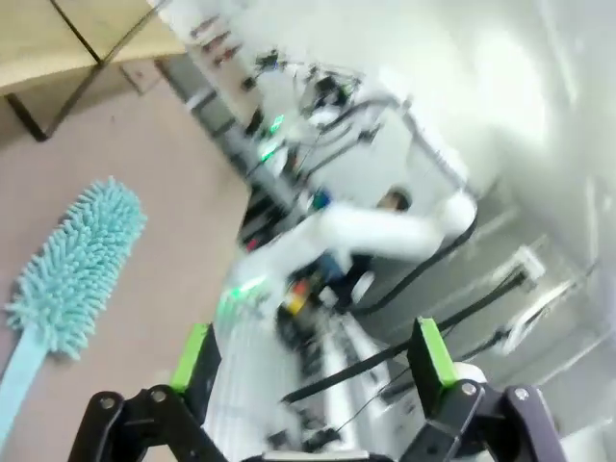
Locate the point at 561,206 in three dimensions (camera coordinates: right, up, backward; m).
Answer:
(2.240, 0.267, -2.527)

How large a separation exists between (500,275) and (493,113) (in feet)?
5.30

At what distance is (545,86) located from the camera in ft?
6.26

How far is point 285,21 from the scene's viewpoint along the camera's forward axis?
9.658 feet

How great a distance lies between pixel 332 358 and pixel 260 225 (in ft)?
4.15

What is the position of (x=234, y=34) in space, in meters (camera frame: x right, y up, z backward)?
(-0.730, 1.988, -2.992)

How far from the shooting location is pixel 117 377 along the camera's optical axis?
0.36m

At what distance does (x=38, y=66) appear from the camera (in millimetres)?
252

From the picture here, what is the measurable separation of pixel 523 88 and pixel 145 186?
278.2 centimetres

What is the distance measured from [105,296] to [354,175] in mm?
3572

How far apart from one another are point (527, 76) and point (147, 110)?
2.57 m

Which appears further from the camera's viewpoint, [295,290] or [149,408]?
[295,290]

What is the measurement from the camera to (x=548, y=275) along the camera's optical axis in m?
2.67

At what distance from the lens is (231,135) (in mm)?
1878

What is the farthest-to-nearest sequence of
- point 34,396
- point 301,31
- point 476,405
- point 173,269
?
1. point 301,31
2. point 173,269
3. point 34,396
4. point 476,405

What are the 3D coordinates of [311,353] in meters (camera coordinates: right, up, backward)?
(0.009, -0.400, -1.151)

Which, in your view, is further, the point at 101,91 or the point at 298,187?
the point at 298,187

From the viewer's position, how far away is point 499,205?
12.002 feet

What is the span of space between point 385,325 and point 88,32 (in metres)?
3.30

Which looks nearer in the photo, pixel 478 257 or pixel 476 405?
pixel 476 405

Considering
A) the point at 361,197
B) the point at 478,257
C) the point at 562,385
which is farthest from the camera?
the point at 361,197

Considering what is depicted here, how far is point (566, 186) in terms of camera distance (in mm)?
2297

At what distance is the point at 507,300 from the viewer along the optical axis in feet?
8.93
